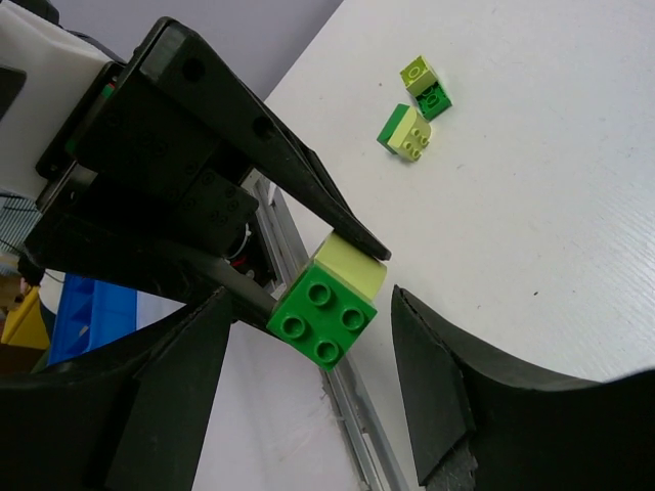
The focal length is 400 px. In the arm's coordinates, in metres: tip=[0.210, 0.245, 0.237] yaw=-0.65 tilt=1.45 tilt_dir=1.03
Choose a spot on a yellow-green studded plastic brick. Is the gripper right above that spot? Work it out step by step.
Yellow-green studded plastic brick: pixel (358, 270)
Going straight down, the gripper lands at: (319, 299)
Error right in the picture ≈ 0.001 m
Error up in the picture ≈ 0.021 m
Picture right, in the arm's axes = (cos(yaw), sin(yaw)) = (cos(-0.65), sin(-0.65)) = (0.796, -0.605)
Picture up, in the arm's axes = (-sin(yaw), cos(yaw)) = (0.605, 0.796)
Move = error right · picture right + error up · picture up = 0.001 · (0.796, -0.605) + 0.021 · (0.605, 0.796) = (0.014, 0.016) m
New position = tip + move = (0.210, 0.245) + (0.014, 0.016) = (0.224, 0.261) m
Length of the move = √(0.014² + 0.016²) = 0.021 m
Lined up (within 0.02 m)? 0.021 ≥ 0.02, so no
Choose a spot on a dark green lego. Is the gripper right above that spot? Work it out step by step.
Dark green lego: pixel (321, 316)
Going straight down, the gripper lands at: (319, 299)
Error right in the picture ≈ -0.004 m
Error up in the picture ≈ -0.004 m
Picture right, in the arm's axes = (cos(yaw), sin(yaw)) = (cos(-0.65), sin(-0.65)) = (0.796, -0.605)
Picture up, in the arm's axes = (-sin(yaw), cos(yaw)) = (0.605, 0.796)
Move = error right · picture right + error up · picture up = -0.004 · (0.796, -0.605) + (-0.004) · (0.605, 0.796) = (-0.006, -0.001) m
New position = tip + move = (0.210, 0.245) + (-0.006, -0.001) = (0.204, 0.244) m
Length of the move = √((-0.006)² + (-0.001)²) = 0.006 m
Lined up (within 0.02 m)? 0.006 < 0.02, so yes
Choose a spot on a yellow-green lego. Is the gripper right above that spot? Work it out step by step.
Yellow-green lego: pixel (420, 76)
Going straight down, the gripper lands at: (319, 299)
Error right in the picture ≈ -0.017 m (measured in the arm's xy plane; from this camera angle, the point appears right of the landing spot)
Error up in the picture ≈ 0.321 m
Picture right, in the arm's axes = (cos(yaw), sin(yaw)) = (cos(-0.65), sin(-0.65)) = (0.796, -0.605)
Picture up, in the arm's axes = (-sin(yaw), cos(yaw)) = (0.605, 0.796)
Move = error right · picture right + error up · picture up = -0.017 · (0.796, -0.605) + 0.321 · (0.605, 0.796) = (0.181, 0.266) m
New position = tip + move = (0.210, 0.245) + (0.181, 0.266) = (0.391, 0.511) m
Length of the move = √(0.181² + 0.266²) = 0.322 m
Lined up (within 0.02 m)? 0.322 ≥ 0.02, so no
